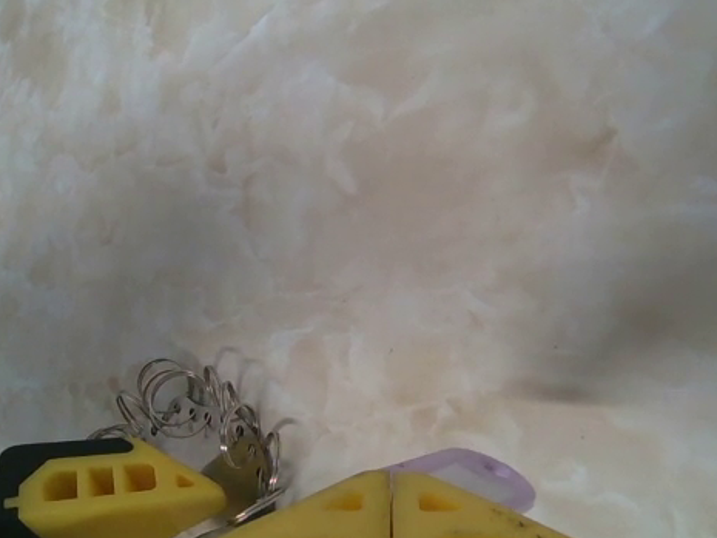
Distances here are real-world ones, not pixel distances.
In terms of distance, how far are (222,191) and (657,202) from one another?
0.549 ft

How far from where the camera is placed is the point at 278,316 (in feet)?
0.74

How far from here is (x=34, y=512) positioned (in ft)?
0.60

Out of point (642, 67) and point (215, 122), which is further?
point (215, 122)

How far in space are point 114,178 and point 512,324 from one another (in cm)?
22.1

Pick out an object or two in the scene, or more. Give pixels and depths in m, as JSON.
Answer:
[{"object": "key", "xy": [480, 478], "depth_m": 0.168}]

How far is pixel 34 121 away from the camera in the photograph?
1.199 feet

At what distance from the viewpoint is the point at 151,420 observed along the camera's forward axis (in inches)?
10.47

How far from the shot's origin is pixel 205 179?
0.849ft

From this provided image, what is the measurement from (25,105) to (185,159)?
0.17 m

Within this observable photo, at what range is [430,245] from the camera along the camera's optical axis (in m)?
0.19

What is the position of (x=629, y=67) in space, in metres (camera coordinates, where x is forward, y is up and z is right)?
(0.154, 0.052, 0.070)

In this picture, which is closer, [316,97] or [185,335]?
[316,97]

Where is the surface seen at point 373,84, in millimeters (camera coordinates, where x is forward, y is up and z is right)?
(207, 63, 5)

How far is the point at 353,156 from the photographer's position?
0.687 feet

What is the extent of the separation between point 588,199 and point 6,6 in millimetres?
412

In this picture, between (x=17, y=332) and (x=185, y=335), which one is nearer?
(x=185, y=335)

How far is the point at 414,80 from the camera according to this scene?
196 mm
